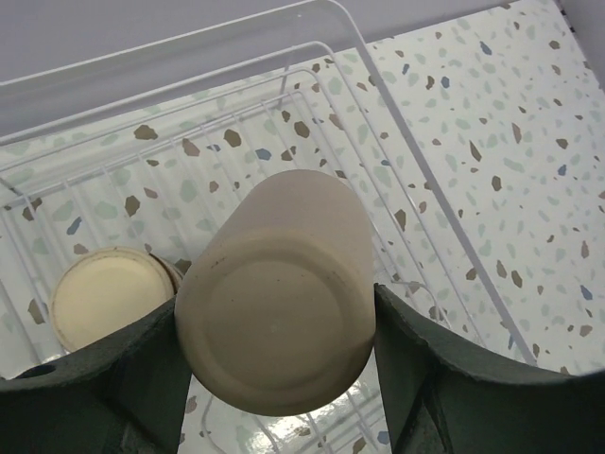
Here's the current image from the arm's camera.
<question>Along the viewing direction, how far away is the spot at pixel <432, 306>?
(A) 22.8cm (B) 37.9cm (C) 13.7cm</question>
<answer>B</answer>
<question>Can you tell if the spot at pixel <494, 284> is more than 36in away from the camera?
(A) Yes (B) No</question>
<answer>B</answer>
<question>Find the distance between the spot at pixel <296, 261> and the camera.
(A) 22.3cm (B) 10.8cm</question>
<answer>B</answer>
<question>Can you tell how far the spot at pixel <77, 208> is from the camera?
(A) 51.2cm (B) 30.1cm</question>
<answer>B</answer>
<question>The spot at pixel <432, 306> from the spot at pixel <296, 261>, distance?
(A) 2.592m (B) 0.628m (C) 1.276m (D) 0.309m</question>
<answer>D</answer>
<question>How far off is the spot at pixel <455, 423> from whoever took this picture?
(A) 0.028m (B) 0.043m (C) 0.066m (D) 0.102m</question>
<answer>C</answer>
